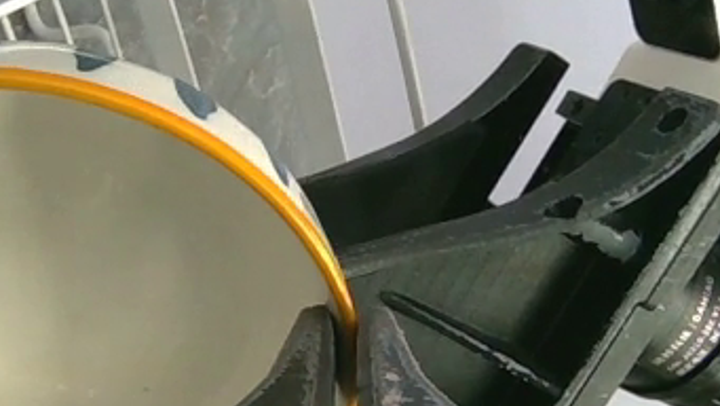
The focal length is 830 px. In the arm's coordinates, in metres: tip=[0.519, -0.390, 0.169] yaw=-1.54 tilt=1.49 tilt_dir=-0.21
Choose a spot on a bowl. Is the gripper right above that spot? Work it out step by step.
Bowl: pixel (5, 263)
Where the gripper would land: (8, 350)
Offset right in the picture ≈ -0.012 m
Offset up in the picture ≈ 0.014 m
Picture right, in the arm's axes = (cos(yaw), sin(yaw)) = (cos(-1.54), sin(-1.54)) = (0.031, -1.000)
Picture up, in the arm's axes = (-sin(yaw), cos(yaw)) = (1.000, 0.031)
Move = offset right × picture right + offset up × picture up = -0.012 × (0.031, -1.000) + 0.014 × (1.000, 0.031) = (0.014, 0.012) m
Target = tip + move = (0.519, -0.390) + (0.014, 0.012) = (0.533, -0.378) m
Distance to move = √(0.014² + 0.012²) = 0.018 m
Lined up (within 0.02 m)? 0.018 < 0.02, so yes
